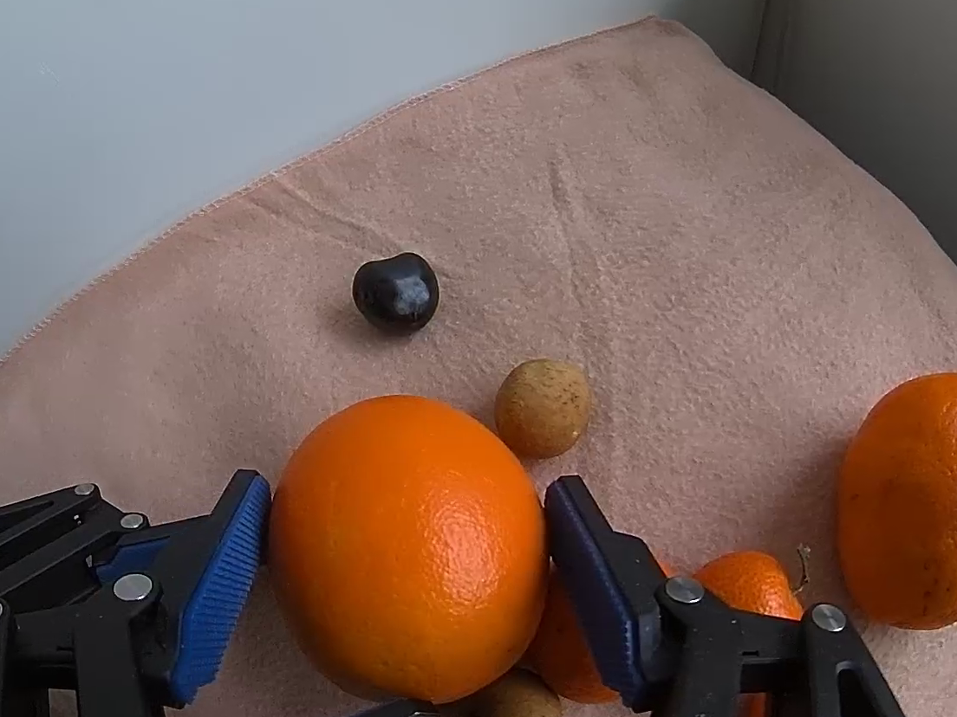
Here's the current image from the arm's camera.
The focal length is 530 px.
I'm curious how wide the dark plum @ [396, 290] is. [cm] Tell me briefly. The breadth of the dark plum @ [396, 290] is about 2.7 cm.
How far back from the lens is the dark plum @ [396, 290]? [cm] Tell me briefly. Along the camera's viewing axis, the dark plum @ [396, 290] is 16.9 cm out.
